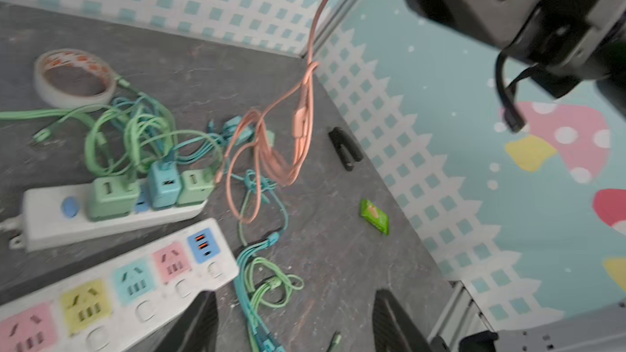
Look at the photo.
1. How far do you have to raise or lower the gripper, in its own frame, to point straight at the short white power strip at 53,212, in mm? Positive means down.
107
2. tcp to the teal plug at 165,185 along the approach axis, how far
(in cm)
21.4
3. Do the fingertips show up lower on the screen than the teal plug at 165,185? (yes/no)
Yes.
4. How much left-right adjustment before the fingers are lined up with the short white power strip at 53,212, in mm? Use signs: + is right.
-235
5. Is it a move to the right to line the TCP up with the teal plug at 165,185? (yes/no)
No.
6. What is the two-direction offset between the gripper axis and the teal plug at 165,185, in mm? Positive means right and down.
(-140, 107)
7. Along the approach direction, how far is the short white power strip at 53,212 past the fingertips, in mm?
171
